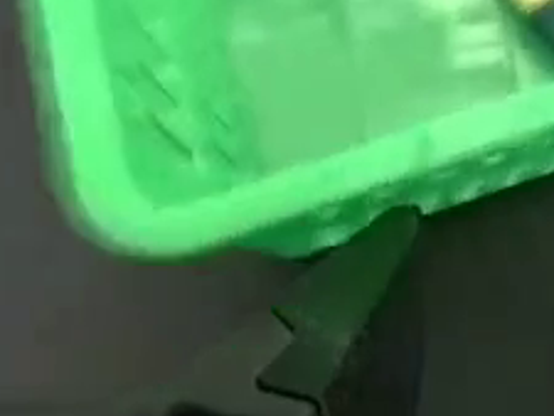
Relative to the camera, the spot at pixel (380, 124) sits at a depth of 14 cm.
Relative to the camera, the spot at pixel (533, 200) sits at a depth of 13 cm.
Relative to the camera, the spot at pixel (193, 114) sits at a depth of 11 cm.
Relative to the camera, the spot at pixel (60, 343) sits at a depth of 14 cm.
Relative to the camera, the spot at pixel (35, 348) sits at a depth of 14 cm.
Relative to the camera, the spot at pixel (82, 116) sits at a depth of 8 cm.
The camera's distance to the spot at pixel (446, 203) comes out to 13 cm.
